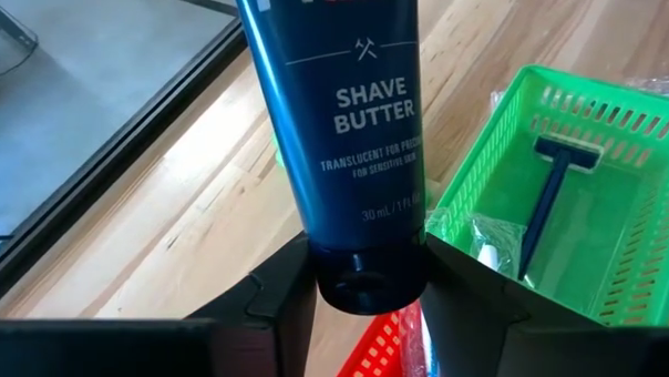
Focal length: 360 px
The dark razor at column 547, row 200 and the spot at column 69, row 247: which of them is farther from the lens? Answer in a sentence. Of the pair the dark razor at column 547, row 200 and the spot at column 69, row 247, the one farther out is the spot at column 69, row 247.
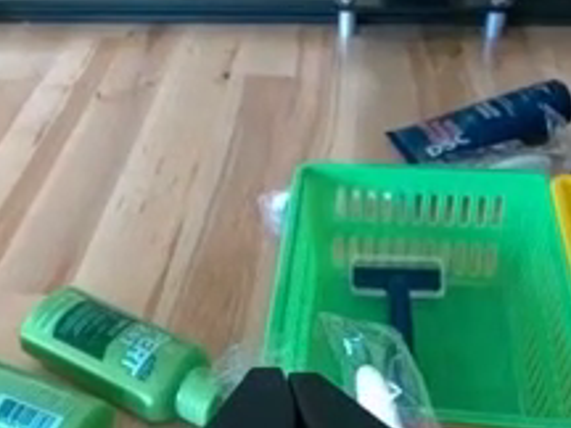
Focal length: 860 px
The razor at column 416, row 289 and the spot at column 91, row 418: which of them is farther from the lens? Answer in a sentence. Of the pair the razor at column 416, row 289 and the spot at column 91, row 418, the one farther out is the razor at column 416, row 289.
